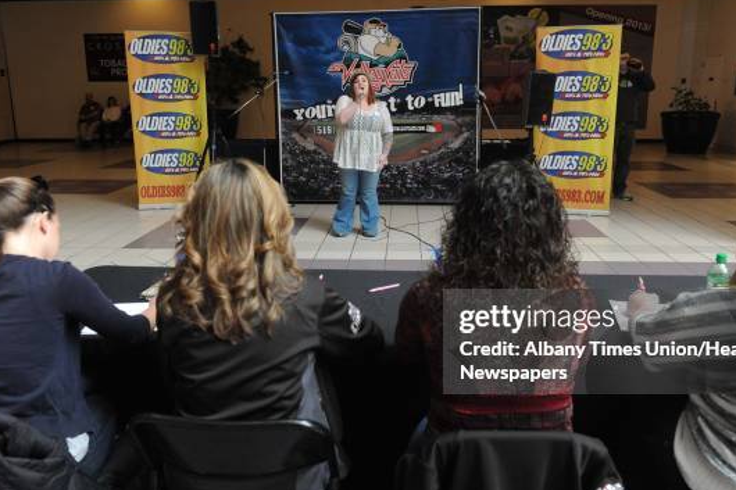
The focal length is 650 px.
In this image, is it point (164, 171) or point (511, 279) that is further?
point (164, 171)

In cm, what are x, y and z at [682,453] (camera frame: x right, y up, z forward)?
(74, -49, 152)

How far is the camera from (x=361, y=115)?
205 inches

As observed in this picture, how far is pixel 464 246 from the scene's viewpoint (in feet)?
4.52

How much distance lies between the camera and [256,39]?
12.5 m

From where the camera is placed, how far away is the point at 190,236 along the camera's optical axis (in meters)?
1.44

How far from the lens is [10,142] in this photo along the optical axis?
13727mm

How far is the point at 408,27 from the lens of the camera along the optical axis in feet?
20.9

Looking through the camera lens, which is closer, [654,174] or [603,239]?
[603,239]

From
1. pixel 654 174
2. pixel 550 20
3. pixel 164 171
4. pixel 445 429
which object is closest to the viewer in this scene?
pixel 445 429

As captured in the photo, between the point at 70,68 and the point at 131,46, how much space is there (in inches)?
323

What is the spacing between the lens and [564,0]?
1205 centimetres

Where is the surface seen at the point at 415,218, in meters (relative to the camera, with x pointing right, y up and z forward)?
(0.47, 0.26, 6.35)

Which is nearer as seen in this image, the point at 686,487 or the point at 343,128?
the point at 686,487

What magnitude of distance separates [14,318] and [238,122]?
11808mm

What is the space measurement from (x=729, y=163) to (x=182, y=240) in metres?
10.7

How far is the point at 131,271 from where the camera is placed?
2.49 metres

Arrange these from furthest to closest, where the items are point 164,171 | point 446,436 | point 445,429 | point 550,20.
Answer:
1. point 550,20
2. point 164,171
3. point 445,429
4. point 446,436

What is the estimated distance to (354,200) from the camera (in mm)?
5541

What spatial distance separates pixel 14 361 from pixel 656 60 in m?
13.1

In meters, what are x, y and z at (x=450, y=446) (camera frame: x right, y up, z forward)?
(0.15, -0.37, 1.18)

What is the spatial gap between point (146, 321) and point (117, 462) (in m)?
0.40

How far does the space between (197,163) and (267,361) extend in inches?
227
